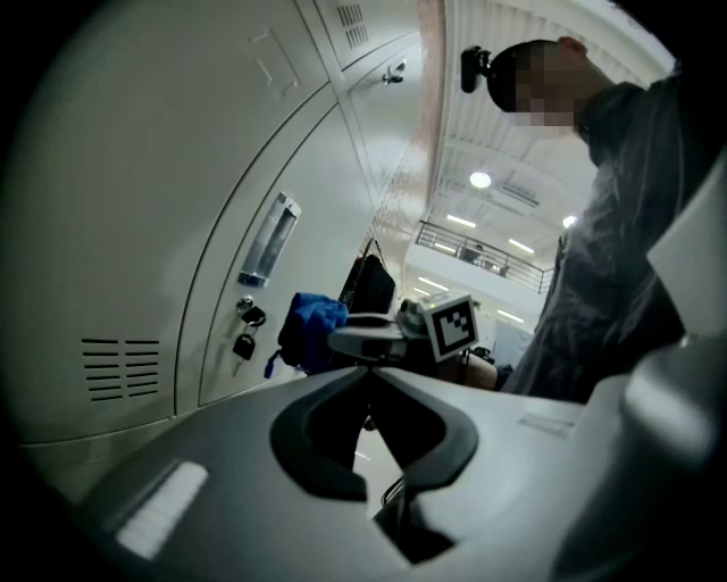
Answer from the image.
Distance from the spot at pixel (256, 199) to the spot at pixel (462, 383) in cm? Answer: About 33.1 cm
Where in the image can you see any cloth? Not visible? Then just say "N/A". Answer: (309, 329)
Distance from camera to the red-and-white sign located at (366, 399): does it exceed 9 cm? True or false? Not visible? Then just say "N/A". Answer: N/A
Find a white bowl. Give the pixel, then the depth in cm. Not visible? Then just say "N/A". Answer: N/A
